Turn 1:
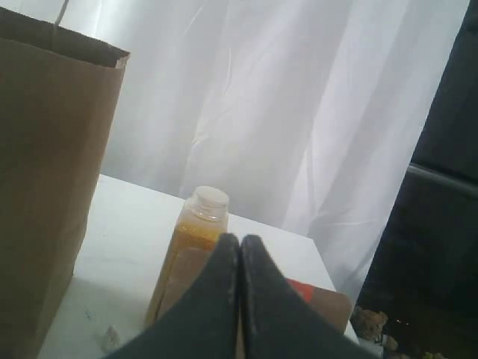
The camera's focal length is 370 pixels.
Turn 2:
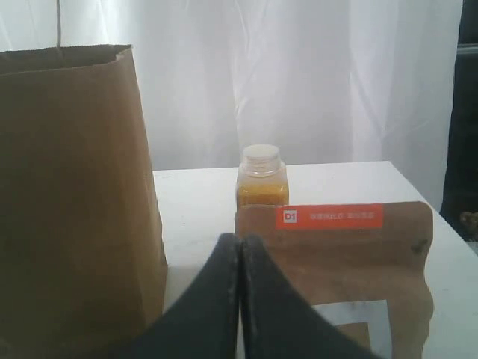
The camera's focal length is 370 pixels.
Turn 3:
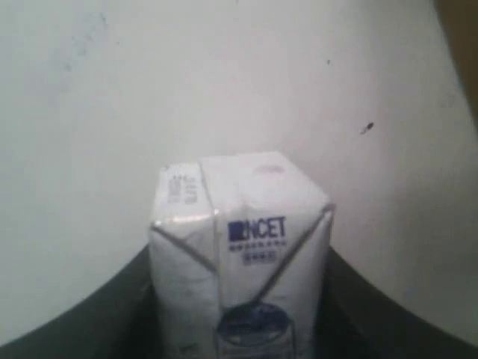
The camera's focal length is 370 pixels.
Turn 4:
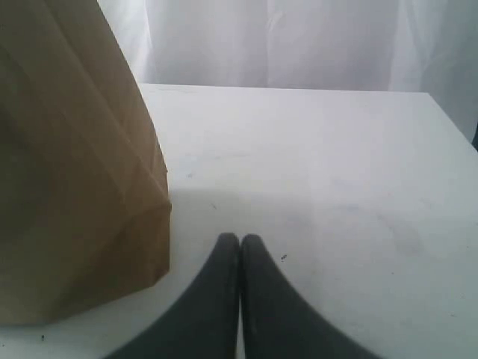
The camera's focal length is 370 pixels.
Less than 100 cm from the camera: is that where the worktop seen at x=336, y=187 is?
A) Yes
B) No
A
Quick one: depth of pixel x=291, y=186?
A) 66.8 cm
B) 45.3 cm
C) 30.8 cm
B
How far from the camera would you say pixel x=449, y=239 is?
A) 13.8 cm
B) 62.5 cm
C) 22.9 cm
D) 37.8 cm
D
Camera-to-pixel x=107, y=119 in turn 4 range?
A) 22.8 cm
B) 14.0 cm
A
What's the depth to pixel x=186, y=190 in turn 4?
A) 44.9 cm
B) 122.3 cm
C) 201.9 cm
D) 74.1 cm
A
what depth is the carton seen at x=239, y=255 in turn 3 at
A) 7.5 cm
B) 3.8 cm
A
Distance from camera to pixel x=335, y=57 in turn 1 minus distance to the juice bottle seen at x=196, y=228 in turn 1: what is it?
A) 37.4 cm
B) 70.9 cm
A
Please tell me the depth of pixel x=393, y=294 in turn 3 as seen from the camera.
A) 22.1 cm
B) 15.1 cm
B
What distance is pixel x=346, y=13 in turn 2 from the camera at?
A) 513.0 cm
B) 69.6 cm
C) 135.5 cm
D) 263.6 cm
B
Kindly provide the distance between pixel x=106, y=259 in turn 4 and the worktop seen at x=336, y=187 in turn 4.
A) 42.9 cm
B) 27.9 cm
B
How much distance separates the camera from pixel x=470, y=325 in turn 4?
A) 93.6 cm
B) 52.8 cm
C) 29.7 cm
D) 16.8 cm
C
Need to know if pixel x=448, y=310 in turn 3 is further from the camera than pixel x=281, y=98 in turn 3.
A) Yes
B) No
A
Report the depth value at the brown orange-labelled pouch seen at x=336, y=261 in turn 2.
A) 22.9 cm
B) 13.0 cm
A
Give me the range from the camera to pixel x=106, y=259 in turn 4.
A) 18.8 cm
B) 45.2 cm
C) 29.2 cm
C
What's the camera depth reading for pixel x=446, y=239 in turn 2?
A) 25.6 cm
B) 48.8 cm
B
